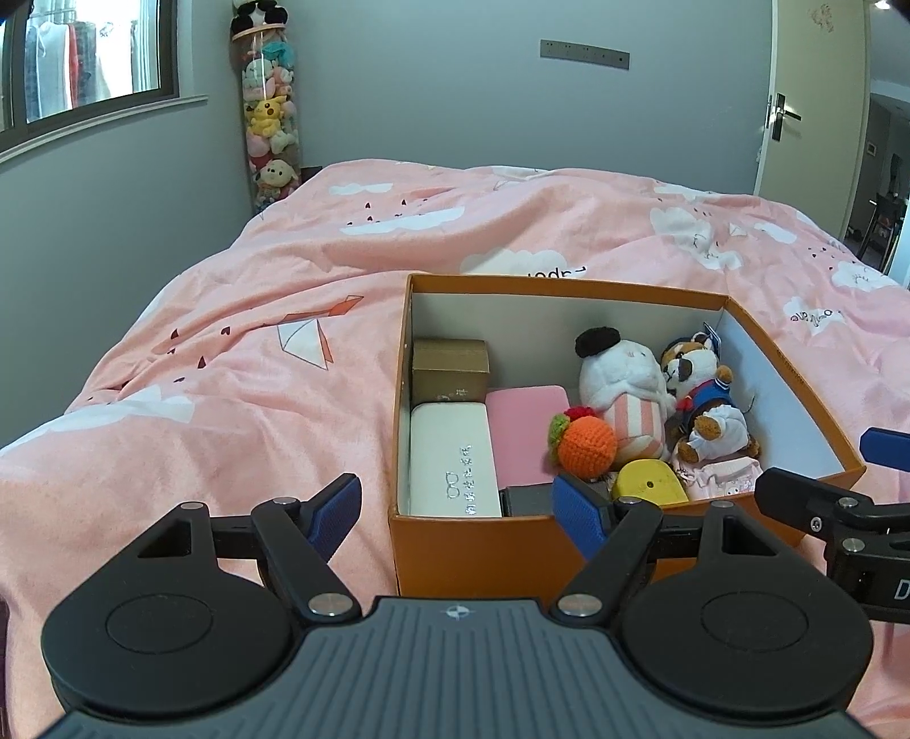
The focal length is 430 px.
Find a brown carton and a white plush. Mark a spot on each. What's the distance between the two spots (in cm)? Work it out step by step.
Brown carton: at (449, 370), depth ≈ 31.3 cm
White plush: at (623, 387), depth ≈ 30.1 cm
Gap in the image plane ≈ 13.1 cm
Depth gap = 31.3 − 30.1 = 1.2 cm
Straight-line distance = √(gap in the image plane² + depth gap²) = √(13.1² + 1.2²) = 13.2 cm
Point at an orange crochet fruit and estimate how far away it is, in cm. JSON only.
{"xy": [586, 447], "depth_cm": 26.1}
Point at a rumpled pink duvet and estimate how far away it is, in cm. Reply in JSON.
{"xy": [256, 353], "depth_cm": 34.4}
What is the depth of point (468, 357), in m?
0.325
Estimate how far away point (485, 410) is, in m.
0.322
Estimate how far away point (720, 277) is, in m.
0.541
